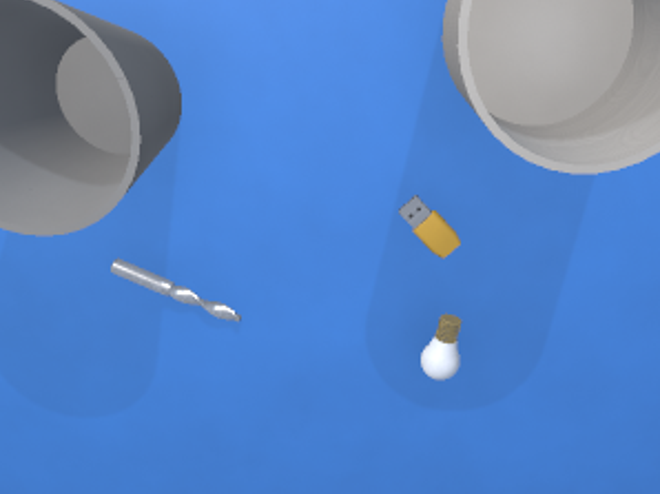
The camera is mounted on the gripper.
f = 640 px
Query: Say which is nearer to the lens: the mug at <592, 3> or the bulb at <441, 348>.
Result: mug
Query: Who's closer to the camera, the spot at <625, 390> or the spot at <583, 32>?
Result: spot at <583, 32>
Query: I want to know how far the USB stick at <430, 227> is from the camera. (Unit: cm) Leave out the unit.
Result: 31.7
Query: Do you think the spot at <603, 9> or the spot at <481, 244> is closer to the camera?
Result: spot at <603, 9>
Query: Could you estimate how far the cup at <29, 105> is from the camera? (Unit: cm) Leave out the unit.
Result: 30.6
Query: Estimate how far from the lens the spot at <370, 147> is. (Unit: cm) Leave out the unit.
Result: 31.6
